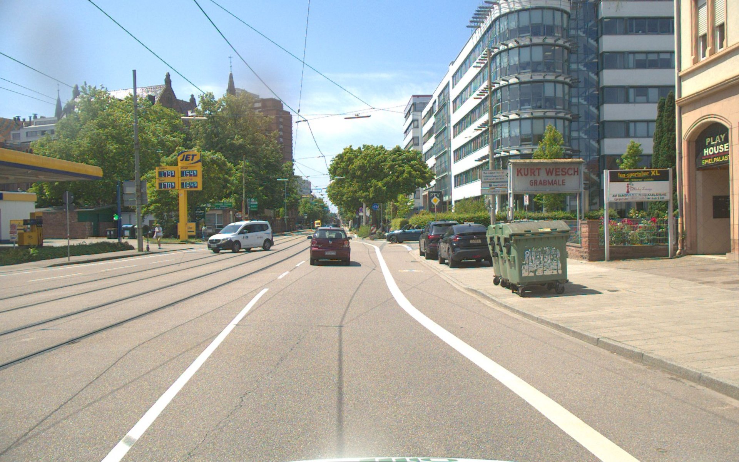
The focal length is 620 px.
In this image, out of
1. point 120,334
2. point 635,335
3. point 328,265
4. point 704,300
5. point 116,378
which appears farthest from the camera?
point 328,265

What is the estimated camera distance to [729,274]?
14024 mm

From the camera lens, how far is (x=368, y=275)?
1987cm

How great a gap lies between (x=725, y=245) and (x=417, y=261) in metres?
12.0

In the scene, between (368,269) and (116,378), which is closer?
(116,378)

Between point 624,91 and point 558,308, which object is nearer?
point 558,308

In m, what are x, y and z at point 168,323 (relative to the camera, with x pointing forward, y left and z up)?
(10.13, 3.38, -1.50)

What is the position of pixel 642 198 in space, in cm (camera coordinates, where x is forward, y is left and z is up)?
(2058, -886, 90)

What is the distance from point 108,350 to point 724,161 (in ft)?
59.1

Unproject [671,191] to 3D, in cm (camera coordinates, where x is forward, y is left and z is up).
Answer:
(2055, -979, 112)

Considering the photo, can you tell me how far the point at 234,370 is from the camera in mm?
6794

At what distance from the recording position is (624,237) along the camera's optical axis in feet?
68.2

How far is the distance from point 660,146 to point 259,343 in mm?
18124

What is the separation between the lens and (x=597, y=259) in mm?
20954

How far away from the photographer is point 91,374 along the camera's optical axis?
662 centimetres

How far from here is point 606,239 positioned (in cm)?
2037

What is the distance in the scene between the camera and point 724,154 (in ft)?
61.1

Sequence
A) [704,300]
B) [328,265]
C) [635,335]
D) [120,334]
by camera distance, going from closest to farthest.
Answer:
[635,335]
[120,334]
[704,300]
[328,265]

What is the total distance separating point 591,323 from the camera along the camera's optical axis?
30.2ft

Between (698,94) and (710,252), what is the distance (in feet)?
16.1

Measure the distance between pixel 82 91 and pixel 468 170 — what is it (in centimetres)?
4991

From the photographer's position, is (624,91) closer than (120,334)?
No

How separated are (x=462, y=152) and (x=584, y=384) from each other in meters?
70.7
